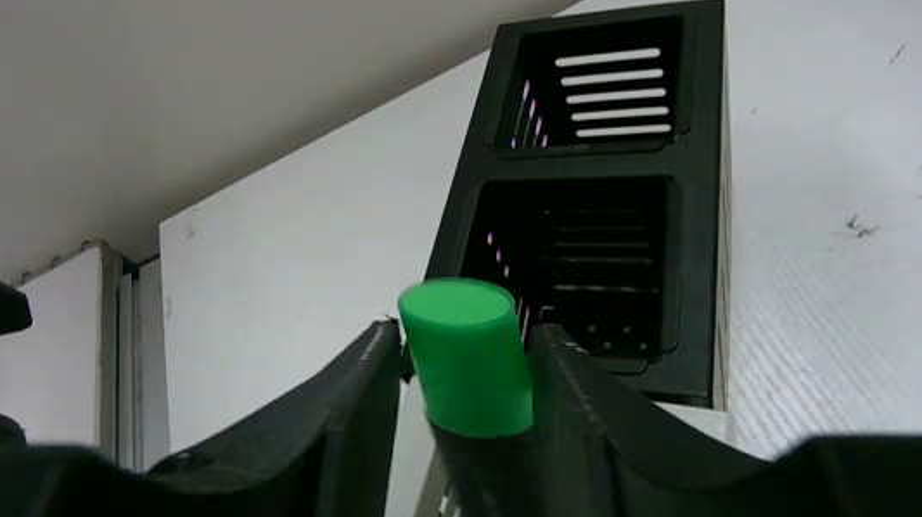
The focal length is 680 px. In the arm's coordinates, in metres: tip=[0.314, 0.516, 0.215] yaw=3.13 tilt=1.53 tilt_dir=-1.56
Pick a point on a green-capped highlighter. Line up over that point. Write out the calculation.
Green-capped highlighter: at (466, 358)
Going straight down, the gripper lands at: (462, 337)
Gap right in the picture ≈ 0.004 m
Gap up in the picture ≈ -0.011 m
Picture right, in the arm's axes = (cos(yaw), sin(yaw)) = (cos(3.13), sin(3.13)) = (-1.000, 0.012)
Picture up, in the arm's axes = (-sin(yaw), cos(yaw)) = (-0.012, -1.000)
Move = gap right * picture right + gap up * picture up = 0.004 * (-1.000, 0.012) + (-0.011) * (-0.012, -1.000) = (-0.004, 0.011) m
Goal = tip + move = (0.314, 0.516) + (-0.004, 0.011) = (0.310, 0.527) m
Length of the move = sqrt((-0.004)^2 + 0.011^2) = 0.012 m
Lined up already (within 0.02 m)? 0.012 < 0.02, so yes
